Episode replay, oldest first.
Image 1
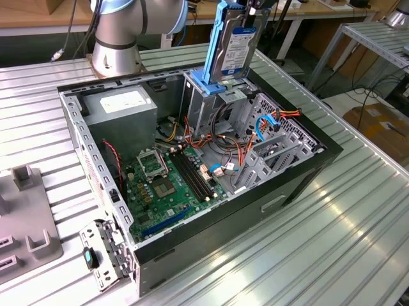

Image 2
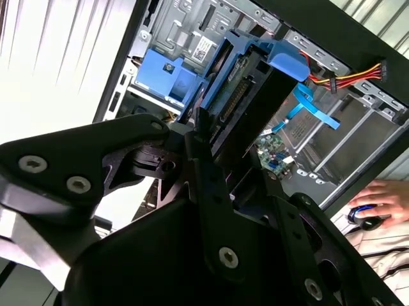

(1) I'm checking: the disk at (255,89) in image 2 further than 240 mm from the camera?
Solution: no
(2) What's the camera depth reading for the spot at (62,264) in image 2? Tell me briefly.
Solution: It's 61 mm away.
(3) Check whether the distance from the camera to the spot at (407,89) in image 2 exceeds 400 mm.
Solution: no
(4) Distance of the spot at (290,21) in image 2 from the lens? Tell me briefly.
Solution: Approximately 247 mm.
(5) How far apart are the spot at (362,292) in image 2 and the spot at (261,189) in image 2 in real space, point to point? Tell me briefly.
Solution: Just about 52 mm.
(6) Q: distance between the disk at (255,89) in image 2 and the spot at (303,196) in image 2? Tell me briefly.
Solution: Close to 57 mm.
